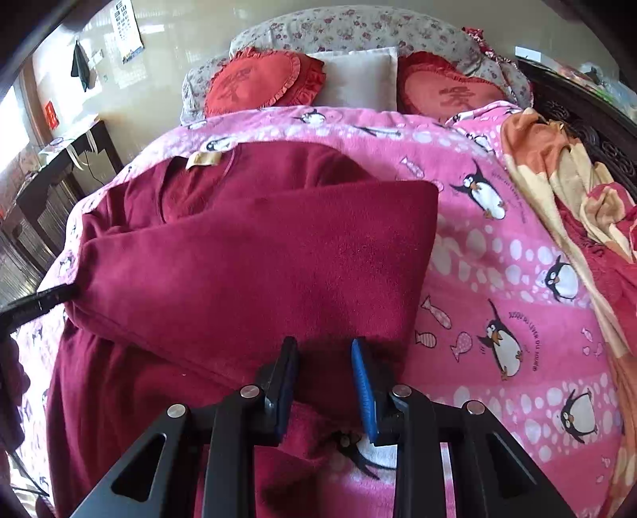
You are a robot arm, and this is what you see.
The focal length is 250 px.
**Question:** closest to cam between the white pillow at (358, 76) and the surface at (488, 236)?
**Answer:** The surface at (488, 236)

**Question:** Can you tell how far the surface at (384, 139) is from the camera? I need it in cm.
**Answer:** 19.6 centimeters

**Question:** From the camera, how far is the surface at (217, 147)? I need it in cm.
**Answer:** 26.1 centimeters

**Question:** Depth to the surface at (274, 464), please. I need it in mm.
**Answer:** 100 millimeters

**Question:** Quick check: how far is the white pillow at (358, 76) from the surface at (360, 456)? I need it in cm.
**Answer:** 75.9 centimeters

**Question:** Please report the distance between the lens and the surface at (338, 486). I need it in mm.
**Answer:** 104 millimeters

